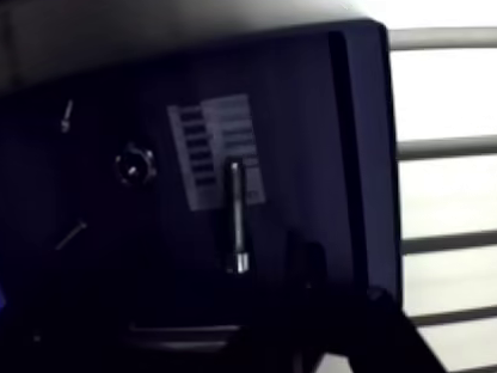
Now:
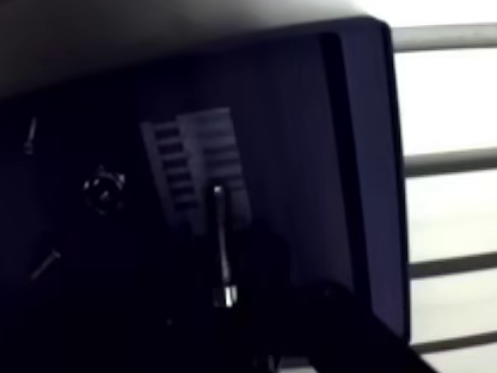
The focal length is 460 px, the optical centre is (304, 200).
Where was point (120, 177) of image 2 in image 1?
[148, 153]
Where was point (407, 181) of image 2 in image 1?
[401, 164]
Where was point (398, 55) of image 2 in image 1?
[394, 53]
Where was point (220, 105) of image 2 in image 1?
[239, 92]
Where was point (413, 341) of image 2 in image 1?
[407, 314]
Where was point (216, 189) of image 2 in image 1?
[233, 166]
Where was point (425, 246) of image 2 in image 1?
[417, 224]
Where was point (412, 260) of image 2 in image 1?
[405, 236]
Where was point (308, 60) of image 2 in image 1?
[317, 55]
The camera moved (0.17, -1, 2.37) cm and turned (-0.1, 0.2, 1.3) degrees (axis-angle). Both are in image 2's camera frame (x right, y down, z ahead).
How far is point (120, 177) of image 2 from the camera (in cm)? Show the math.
In image 1: (148, 153)
Lens distortion: too large to triangulate
Depth ≈ 16.4 cm
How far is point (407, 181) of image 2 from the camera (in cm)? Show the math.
In image 1: (401, 164)
Lens distortion: small
With the camera's turn undone = (401, 164) rotated by (0.1, -0.2, -1.3) degrees = (398, 161)
Shift in y = 161 − 181 = -20 px
Pixels from centre = 161 − 200 = -39 px
Depth = (focal length × move down − pixels from centre × move ahead) ÷ shift = (460 × (-1) − (-39) × 2.37) ÷ (-20) = (-460 − (-92.43)) ÷ (-20) = -367.57 ÷ (-20) = 18.4 cm
